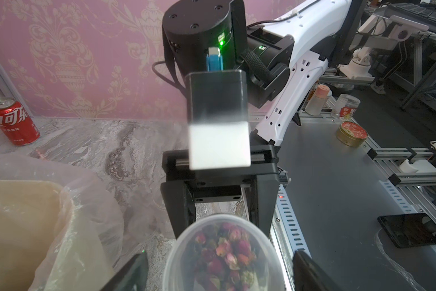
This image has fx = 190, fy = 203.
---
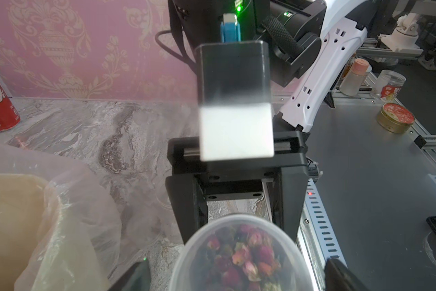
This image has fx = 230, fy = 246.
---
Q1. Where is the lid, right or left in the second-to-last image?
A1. right

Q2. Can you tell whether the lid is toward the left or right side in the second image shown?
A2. right

